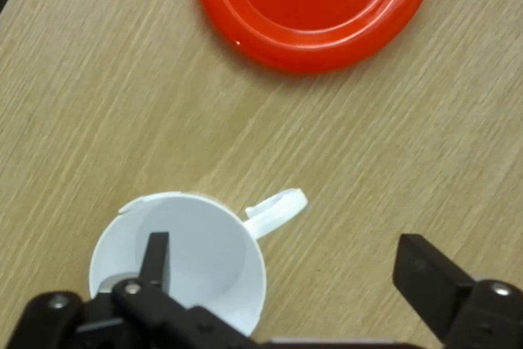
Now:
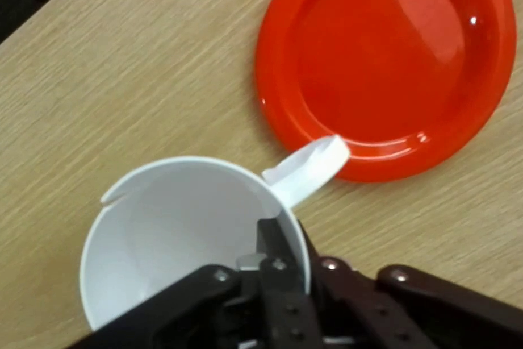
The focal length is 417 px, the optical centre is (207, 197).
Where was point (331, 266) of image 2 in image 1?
on the gripper
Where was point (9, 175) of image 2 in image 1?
[8, 210]
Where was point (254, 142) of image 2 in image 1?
[231, 75]
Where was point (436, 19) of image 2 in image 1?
out of view
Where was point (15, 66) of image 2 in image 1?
out of view
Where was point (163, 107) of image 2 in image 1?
[133, 79]
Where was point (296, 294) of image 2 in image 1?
on the gripper
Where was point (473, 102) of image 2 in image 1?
out of view
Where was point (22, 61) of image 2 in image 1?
out of view
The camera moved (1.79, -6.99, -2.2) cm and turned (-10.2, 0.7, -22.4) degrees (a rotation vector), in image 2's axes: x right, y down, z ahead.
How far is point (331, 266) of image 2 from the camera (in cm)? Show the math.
In image 1: it moves with the camera, so can't triangulate
Estimated depth: about 12.8 cm
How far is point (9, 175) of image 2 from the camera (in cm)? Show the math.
In image 1: (8, 210)
Lens distortion: small
Without the rotation = (8, 210) rotated by (10.2, -0.7, 22.4) degrees = (21, 56)
Shift in y = 56 - 175 = -119 px
Pixels from centre = 56 - 197 = -141 px
Depth = (focal length * move down - pixels from centre * move ahead) / shift = (417 * (-6.99) - (-141) * (-2.2)) / (-119) = (-2914.83 - 310.2) / (-119) = -3225.03 / (-119) = 27.1 cm
